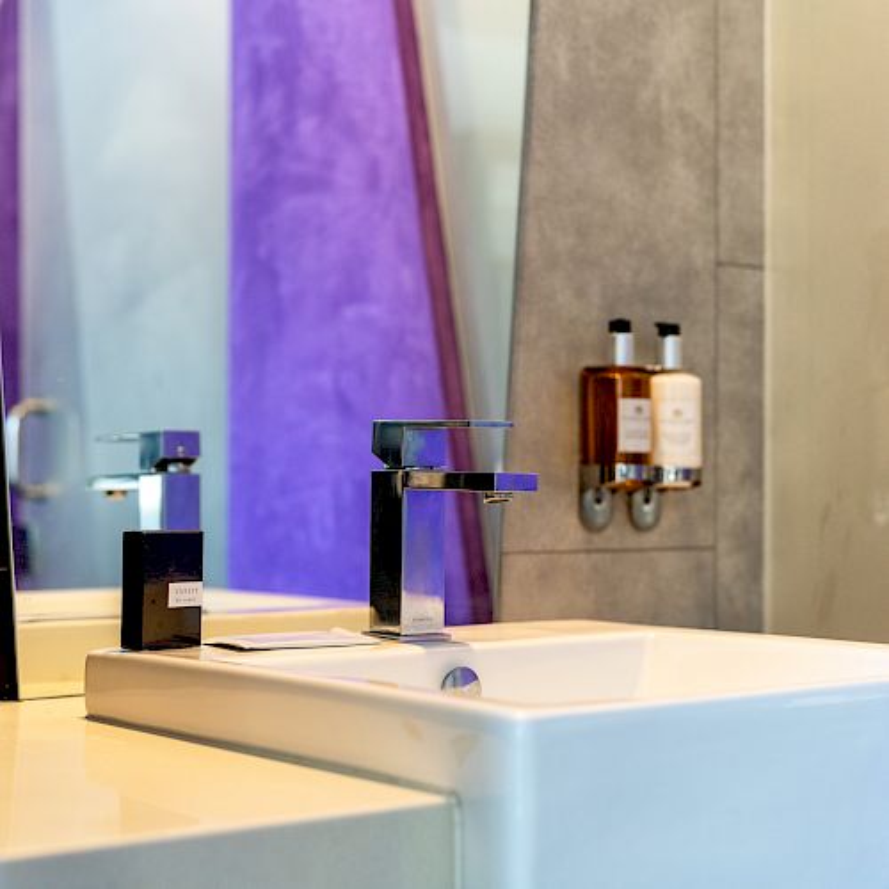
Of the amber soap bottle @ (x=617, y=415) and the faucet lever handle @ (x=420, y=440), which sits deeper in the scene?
the amber soap bottle

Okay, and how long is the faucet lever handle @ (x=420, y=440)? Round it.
~0.1 metres

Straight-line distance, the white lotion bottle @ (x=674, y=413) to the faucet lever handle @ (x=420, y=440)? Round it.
~0.4 metres

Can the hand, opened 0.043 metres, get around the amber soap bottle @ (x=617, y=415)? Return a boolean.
false

